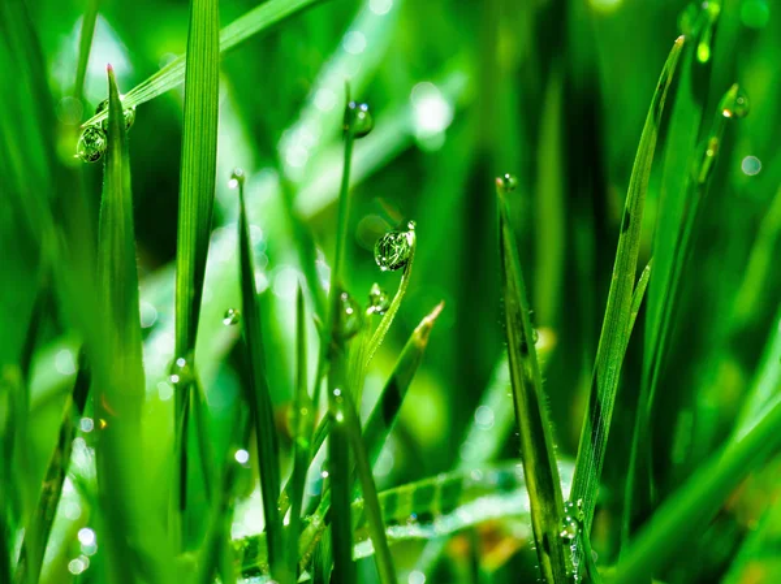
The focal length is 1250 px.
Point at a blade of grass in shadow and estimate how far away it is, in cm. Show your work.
Position in the image: (617, 310)
Edges: (586, 528), (680, 37)
Apparent size = √((680 - 586)² + (528 - 37)²) = 500 px
Actual size ≈ 2.5 cm
Depth = focal length × actual size / apparent size = 1250 × 2.5 / 500 = 6.2 cm
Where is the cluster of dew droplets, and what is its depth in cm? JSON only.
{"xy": [99, 134], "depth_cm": 7.1}
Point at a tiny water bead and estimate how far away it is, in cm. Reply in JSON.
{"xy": [395, 249], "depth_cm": 7.0}
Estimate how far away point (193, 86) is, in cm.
6.4
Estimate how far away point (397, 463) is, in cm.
8.9
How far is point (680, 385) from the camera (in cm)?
8.7
